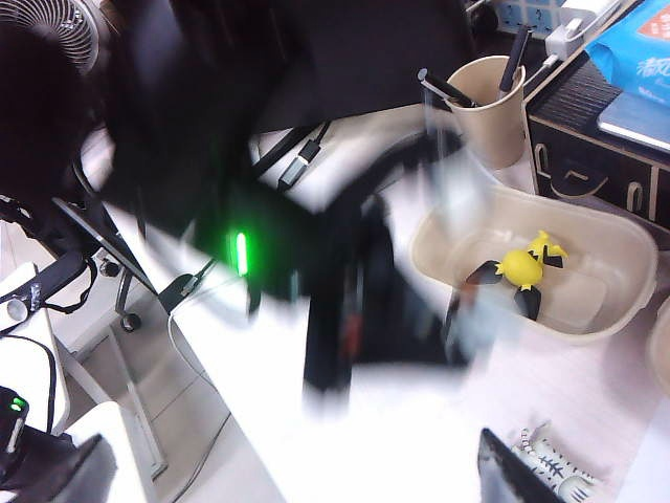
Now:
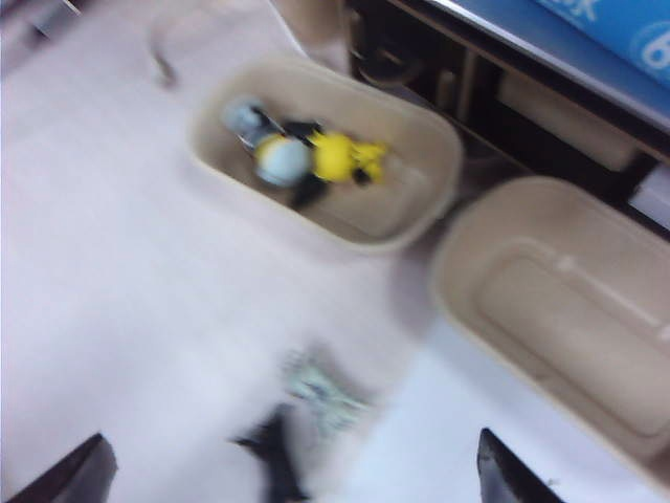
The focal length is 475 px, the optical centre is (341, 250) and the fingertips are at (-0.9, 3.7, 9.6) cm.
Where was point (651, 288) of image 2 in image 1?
out of view
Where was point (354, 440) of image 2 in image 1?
out of view
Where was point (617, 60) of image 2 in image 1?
out of view
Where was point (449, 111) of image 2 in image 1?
[639, 213]
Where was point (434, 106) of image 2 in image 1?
[625, 211]
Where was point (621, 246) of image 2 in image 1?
out of view
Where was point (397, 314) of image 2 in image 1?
[618, 399]
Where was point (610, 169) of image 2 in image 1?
out of view
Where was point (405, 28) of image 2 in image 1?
[589, 153]
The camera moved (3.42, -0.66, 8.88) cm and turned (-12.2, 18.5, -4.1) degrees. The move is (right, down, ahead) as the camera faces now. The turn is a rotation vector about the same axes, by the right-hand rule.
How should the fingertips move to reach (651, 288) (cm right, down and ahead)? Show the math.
Match in image 1: out of view, so can't triangulate
Estimated depth: about 28.1 cm
Right of the camera = (x - centre x) * depth / focal length = (651 - 341) * 28.1 / 475 = 18.3 cm
Down from the camera = (y - centre y) * depth / focal length = (288 - 250) * 28.1 / 475 = 2.2 cm
From the fingertips = (right, down, depth) - fingertips = (18.3, 2.2, 28.1) - (-0.9, 3.7, 9.6) = (19.2, -1.5, 18.5) cm
Between the fingers? no
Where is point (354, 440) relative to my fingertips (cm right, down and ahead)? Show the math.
Match in image 1: out of view, so can't triangulate
Estimated depth: about 28.0 cm
Right of the camera = (x - centre x) * depth / focal length = (354 - 341) * 28.0 / 475 = 0.8 cm
Down from the camera = (y - centre y) * depth / focal length = (440 - 250) * 28.0 / 475 = 11.2 cm
From the fingertips = (right, down, depth) - fingertips = (0.8, 11.2, 28.0) - (-0.9, 3.7, 9.6) = (1.7, 7.5, 18.4) cm
Between the fingers? no
